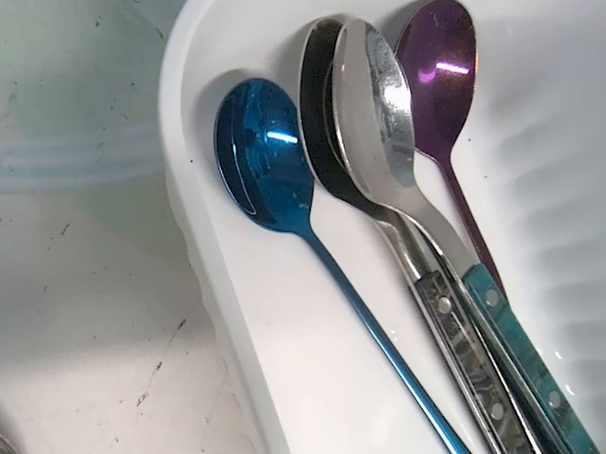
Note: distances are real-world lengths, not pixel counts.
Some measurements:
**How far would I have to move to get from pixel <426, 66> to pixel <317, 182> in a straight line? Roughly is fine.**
Just about 0.06 meters.

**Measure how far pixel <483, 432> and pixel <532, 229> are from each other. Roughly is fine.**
Roughly 0.08 meters in a straight line.

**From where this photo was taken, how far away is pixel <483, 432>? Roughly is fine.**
Approximately 0.22 meters.

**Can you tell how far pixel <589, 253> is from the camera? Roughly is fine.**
It's about 0.22 meters away.

